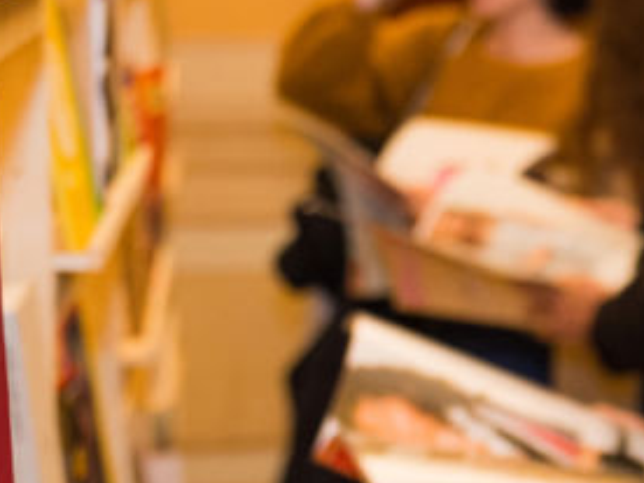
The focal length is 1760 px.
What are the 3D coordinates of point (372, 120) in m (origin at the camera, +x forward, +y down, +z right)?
(3.39, -0.23, 0.10)

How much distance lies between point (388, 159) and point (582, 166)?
1.04 ft

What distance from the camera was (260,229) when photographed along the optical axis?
15.0 ft

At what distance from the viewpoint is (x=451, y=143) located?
9.45 ft

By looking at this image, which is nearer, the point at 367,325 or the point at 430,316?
the point at 367,325

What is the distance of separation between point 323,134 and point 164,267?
2.79ft

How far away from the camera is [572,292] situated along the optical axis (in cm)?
253

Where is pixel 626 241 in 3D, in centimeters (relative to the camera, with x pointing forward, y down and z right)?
(258, 0, 45)

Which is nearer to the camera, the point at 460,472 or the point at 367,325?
the point at 460,472

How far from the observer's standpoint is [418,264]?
252cm

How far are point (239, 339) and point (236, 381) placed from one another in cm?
11

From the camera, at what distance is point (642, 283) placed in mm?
2463

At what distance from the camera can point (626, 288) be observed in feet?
8.13

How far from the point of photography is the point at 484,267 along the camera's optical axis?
245 cm

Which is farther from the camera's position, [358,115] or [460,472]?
[358,115]

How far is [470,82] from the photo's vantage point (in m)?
3.20

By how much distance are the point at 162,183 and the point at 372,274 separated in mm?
761

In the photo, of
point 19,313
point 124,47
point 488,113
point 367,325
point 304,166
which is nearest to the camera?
point 19,313

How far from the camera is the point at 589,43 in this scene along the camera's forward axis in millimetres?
2850

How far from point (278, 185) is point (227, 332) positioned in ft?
1.32

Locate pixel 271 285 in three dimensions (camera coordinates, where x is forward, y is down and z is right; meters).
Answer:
(4.55, 0.11, -0.13)

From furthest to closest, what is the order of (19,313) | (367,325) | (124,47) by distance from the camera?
(124,47) → (367,325) → (19,313)

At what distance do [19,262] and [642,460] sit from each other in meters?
0.64
